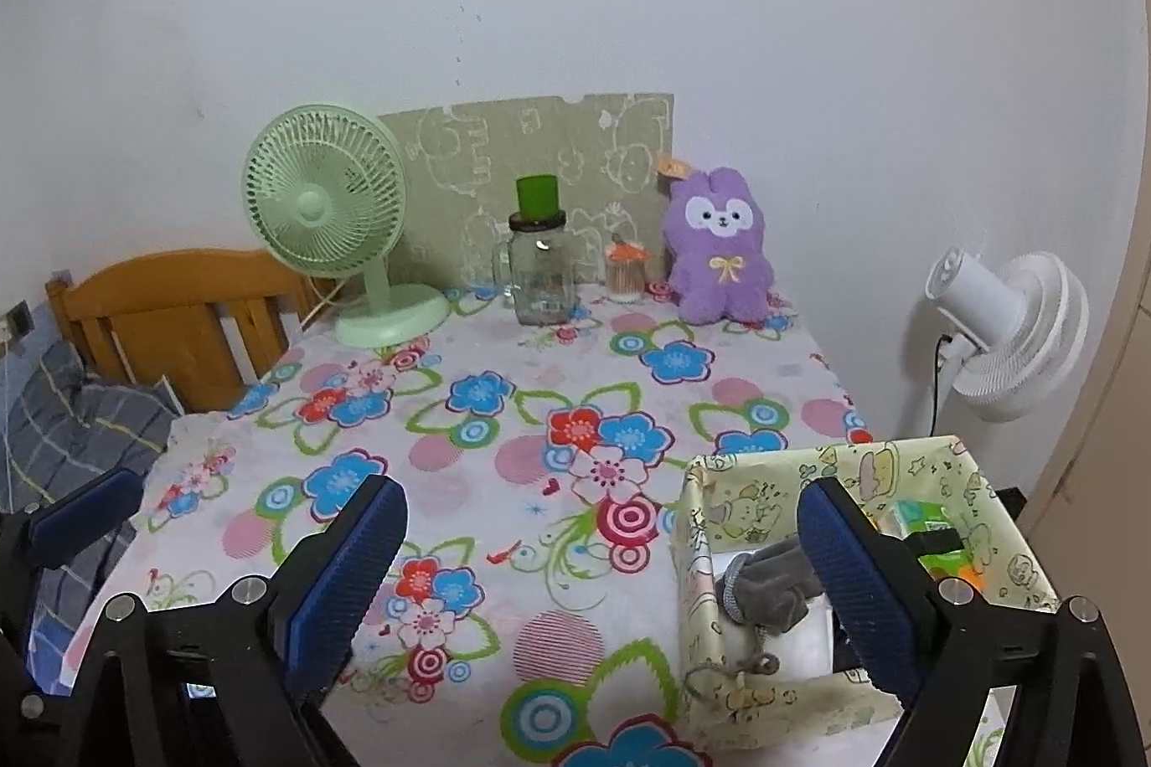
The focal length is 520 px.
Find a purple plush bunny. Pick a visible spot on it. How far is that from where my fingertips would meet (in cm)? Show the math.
Where the fingertips would meet: pixel (604, 482), depth ≈ 12.9 cm
Purple plush bunny: pixel (719, 244), depth ≈ 63.4 cm
Ahead = object depth - fingertip depth = 63.4 - 12.9 = 50.5 cm
Right of the fingertips ≈ 14.9 cm
Down from the fingertips ≈ -15.8 cm
Distance = √(ahead² + right² + down²) = √(50.5² + 14.9² + (-15.8)²) = 55.0 cm
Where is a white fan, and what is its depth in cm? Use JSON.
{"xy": [999, 336], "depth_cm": 60.5}
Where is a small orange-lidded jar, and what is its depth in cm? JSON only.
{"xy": [627, 273], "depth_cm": 69.6}
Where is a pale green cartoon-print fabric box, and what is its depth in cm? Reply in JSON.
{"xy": [773, 712], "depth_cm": 16.0}
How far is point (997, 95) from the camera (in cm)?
60.4
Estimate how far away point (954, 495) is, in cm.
27.2
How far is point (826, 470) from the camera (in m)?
0.293
